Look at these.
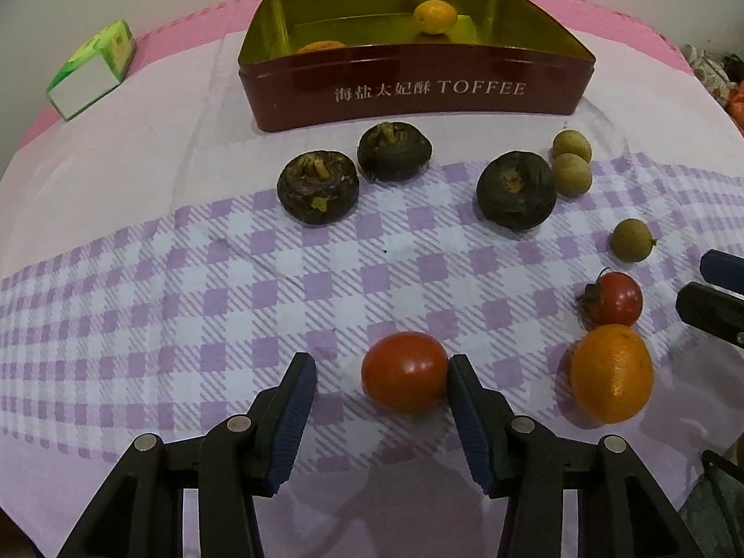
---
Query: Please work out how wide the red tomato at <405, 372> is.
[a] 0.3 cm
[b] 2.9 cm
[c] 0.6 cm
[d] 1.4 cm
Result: [b] 2.9 cm
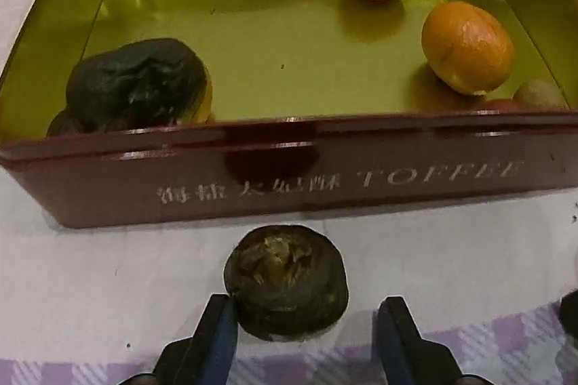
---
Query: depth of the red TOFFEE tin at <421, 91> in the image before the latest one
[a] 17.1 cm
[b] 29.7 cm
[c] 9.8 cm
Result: [a] 17.1 cm
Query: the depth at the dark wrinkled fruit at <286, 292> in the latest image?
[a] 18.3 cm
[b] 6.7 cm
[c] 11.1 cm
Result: [c] 11.1 cm
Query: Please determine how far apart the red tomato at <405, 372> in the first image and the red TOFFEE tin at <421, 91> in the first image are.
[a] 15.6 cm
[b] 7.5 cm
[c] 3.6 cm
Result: [a] 15.6 cm
